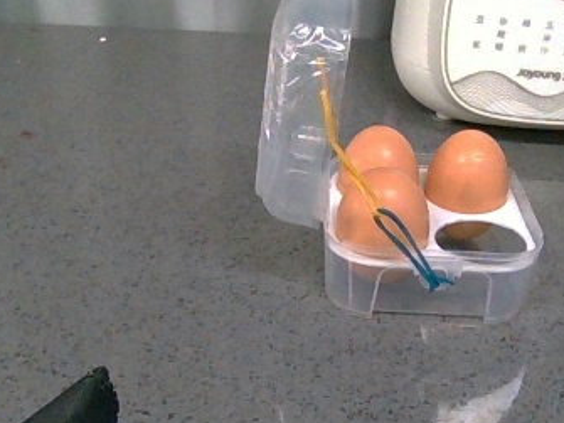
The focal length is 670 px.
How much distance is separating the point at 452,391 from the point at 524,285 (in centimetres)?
6.7

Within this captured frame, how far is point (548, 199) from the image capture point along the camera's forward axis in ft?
1.348

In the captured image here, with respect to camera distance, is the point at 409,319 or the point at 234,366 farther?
the point at 409,319

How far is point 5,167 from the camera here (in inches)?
17.42

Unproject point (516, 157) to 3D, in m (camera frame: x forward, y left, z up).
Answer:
(0.463, -0.164, 0.038)

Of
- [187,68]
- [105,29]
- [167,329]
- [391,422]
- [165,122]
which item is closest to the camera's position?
[391,422]

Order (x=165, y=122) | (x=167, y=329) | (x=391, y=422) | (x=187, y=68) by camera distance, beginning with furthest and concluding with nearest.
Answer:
1. (x=187, y=68)
2. (x=165, y=122)
3. (x=167, y=329)
4. (x=391, y=422)

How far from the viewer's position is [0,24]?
2.446ft

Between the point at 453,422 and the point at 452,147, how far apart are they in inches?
5.61

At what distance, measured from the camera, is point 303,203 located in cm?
29.6

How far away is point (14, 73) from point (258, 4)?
0.848ft

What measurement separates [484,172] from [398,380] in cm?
11.5

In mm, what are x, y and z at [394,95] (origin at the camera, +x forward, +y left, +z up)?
(571, -96, 98)

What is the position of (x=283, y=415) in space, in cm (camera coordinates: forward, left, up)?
(25.3, -0.1, -7.8)

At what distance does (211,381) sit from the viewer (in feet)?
0.884

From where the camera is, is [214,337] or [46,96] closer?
[214,337]

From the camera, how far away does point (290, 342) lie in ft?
0.952

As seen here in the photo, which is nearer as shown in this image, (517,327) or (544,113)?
(517,327)

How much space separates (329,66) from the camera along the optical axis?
0.245 m

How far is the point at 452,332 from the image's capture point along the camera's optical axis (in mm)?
296

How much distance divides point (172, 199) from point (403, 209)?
16.6 cm

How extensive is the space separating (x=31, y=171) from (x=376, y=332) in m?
0.258

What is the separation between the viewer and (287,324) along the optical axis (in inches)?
11.84
